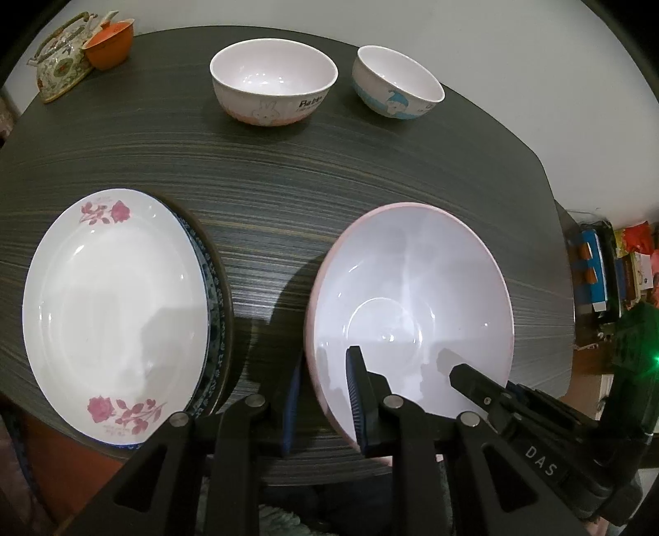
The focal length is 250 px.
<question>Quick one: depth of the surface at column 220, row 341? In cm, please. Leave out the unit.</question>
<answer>15.3</answer>
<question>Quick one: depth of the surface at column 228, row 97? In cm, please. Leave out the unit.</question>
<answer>15.1</answer>
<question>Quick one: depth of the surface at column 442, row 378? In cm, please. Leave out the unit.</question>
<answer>18.3</answer>
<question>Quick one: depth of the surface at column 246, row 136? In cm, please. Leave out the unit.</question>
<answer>20.6</answer>
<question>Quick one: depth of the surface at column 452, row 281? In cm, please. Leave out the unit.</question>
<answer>18.7</answer>
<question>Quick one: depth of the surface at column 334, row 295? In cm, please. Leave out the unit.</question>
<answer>17.2</answer>
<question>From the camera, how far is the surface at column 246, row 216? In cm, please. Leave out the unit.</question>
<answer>19.7</answer>
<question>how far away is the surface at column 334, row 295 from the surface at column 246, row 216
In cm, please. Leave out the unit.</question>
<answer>9.9</answer>
